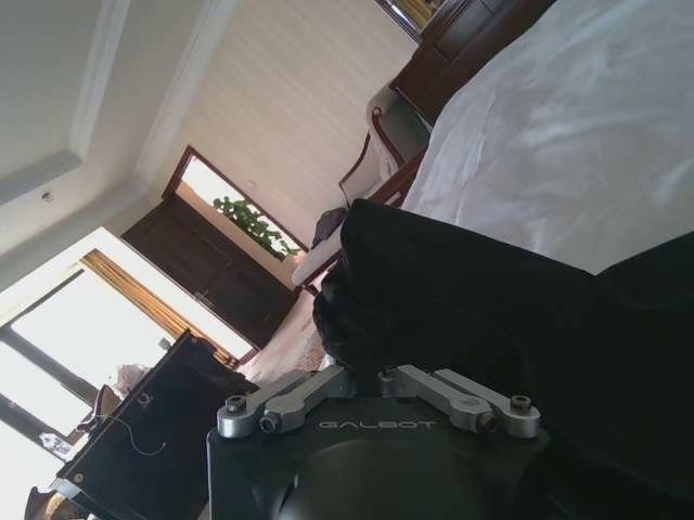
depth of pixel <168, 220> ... 4.866 m
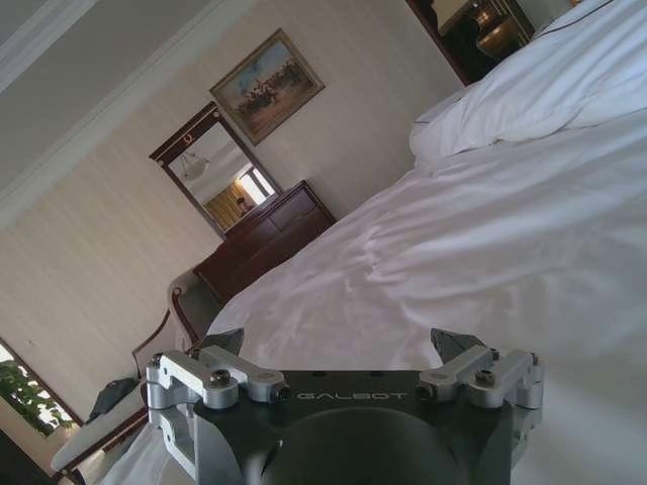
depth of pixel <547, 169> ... 0.539 m
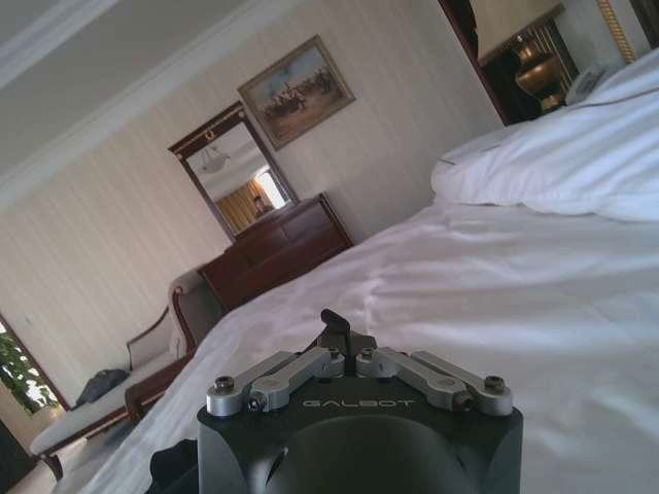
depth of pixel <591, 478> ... 0.256 m
